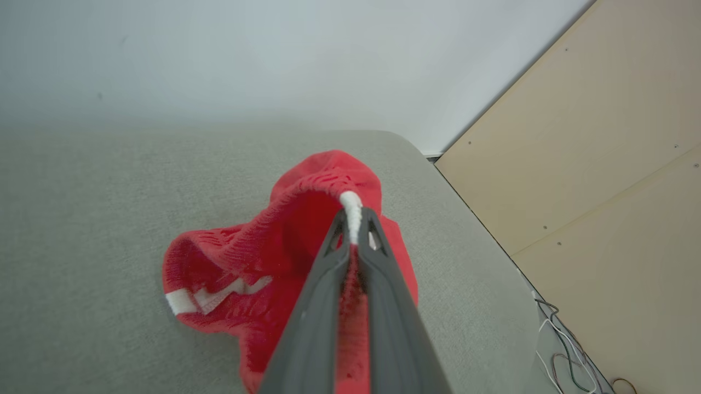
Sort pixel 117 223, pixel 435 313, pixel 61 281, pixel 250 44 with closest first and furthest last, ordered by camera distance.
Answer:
pixel 61 281
pixel 117 223
pixel 435 313
pixel 250 44

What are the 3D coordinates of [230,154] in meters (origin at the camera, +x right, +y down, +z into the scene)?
(-0.127, -0.059, 0.280)

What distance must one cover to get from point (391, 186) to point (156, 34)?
40.6cm

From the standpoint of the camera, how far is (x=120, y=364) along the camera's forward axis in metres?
0.137

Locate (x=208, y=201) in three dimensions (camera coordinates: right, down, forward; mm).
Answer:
(-123, -7, 228)

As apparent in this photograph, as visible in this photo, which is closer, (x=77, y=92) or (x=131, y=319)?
(x=131, y=319)

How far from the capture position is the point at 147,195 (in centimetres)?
20.1

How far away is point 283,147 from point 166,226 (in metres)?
0.179

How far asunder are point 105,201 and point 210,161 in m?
0.094

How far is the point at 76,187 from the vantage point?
17.6cm

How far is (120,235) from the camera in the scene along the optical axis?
0.570 ft

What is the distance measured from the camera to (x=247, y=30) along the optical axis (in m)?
0.413

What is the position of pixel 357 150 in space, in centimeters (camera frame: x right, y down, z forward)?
(1.3, -9.9, 44.8)

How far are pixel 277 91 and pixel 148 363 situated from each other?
19.76 inches

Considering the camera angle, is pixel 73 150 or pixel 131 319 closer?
pixel 131 319

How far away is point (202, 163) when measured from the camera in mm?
252

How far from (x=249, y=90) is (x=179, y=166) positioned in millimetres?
327

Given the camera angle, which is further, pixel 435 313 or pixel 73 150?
pixel 435 313

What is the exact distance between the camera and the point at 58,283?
0.141 metres

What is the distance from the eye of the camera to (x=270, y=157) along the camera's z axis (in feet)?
1.018

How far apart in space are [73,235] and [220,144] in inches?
6.11

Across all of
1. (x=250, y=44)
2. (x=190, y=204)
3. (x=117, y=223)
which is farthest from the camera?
(x=250, y=44)

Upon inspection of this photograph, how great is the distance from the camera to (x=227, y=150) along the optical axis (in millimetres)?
282
